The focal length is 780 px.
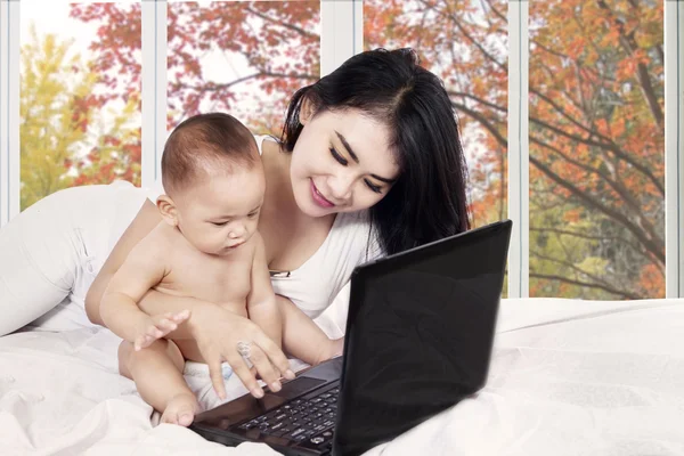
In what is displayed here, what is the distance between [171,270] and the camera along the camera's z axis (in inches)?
58.9

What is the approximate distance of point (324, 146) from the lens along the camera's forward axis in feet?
5.18

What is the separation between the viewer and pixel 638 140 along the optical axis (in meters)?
4.44

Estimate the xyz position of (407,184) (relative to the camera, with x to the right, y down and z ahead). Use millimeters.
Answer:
(144, -96, 1701)

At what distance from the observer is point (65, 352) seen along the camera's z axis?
5.29 feet

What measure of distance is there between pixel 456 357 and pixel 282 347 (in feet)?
1.99

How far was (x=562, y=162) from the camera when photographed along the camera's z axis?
4.48m

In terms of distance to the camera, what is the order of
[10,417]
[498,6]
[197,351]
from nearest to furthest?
[10,417], [197,351], [498,6]

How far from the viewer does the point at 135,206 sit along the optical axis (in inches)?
81.2

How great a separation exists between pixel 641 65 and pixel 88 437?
13.4ft

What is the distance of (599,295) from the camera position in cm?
454

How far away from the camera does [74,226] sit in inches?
77.8

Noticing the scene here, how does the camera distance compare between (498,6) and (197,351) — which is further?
(498,6)

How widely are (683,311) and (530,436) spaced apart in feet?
2.63

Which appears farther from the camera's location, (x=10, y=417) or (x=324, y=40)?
(x=324, y=40)

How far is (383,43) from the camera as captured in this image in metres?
4.33

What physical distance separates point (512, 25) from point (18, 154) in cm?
246

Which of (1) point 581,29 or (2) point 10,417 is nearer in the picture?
(2) point 10,417

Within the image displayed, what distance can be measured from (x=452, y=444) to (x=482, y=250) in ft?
1.03

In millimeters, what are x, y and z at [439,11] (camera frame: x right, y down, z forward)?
(557, -1234, 4434)

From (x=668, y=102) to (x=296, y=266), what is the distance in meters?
2.80

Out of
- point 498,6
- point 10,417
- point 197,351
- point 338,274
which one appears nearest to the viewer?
point 10,417

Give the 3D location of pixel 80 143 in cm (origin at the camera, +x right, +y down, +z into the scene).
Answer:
(-150, -49, 444)
